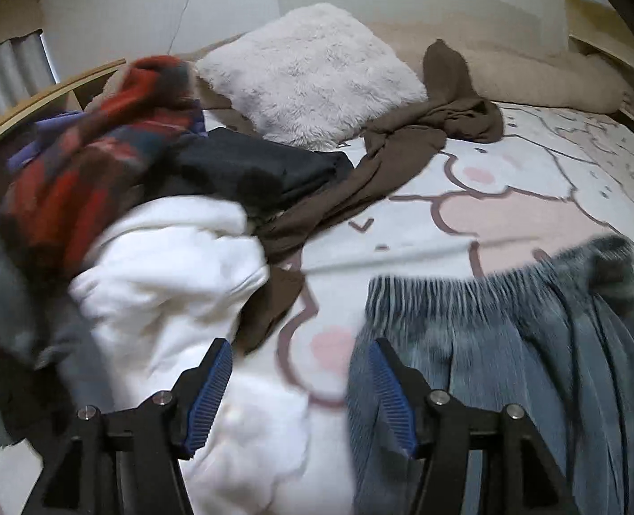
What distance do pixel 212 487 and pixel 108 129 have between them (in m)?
0.250

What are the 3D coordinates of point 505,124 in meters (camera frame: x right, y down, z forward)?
(0.419, -0.298, 0.448)

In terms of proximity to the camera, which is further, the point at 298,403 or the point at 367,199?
the point at 367,199

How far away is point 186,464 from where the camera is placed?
4.83 inches

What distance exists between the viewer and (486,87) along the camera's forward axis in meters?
0.517

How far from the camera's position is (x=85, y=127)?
0.410 ft

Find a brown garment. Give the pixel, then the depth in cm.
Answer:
(390, 145), 36.7 cm

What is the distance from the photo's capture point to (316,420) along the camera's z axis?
0.167 m

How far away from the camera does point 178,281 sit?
0.151m

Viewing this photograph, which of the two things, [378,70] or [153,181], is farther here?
[378,70]

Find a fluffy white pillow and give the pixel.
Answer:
[314, 75]

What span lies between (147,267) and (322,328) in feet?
0.462

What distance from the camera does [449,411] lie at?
0.211ft

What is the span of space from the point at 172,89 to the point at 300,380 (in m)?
0.247

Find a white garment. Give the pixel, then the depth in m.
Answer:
(176, 289), 0.150 m

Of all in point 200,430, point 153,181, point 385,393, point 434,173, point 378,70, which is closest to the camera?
point 200,430

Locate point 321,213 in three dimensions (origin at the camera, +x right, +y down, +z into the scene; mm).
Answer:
(5, -45, 279)

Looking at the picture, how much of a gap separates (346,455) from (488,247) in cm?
23.0

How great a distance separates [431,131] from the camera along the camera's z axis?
39.9 centimetres

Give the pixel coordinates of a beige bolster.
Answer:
(547,79)

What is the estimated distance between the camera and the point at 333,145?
400mm
